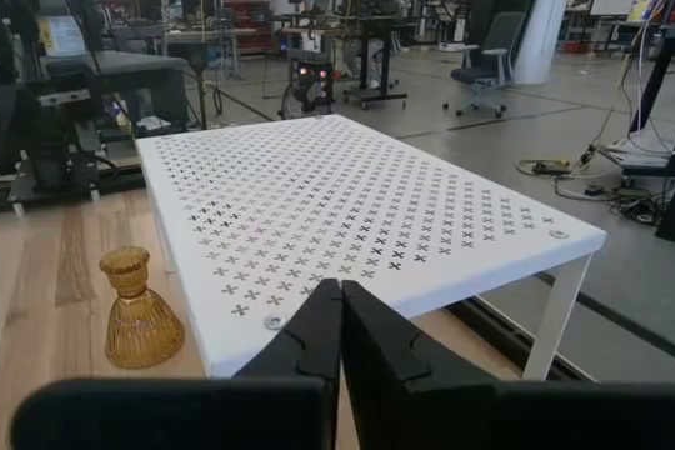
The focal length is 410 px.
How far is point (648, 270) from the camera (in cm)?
191.9
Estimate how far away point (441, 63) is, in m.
5.821
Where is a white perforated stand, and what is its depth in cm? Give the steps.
Position in the image: (296, 201)
Edge pixels: (163, 244), (599, 248)
Span in pixels = √((599 − 163)² + (248 − 244)²) = 436 px
True span ≈ 25.5 cm
Depth = focal length × true span ÷ span in pixels = 410 × 25.5 ÷ 436 = 24.0 cm
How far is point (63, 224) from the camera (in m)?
0.568
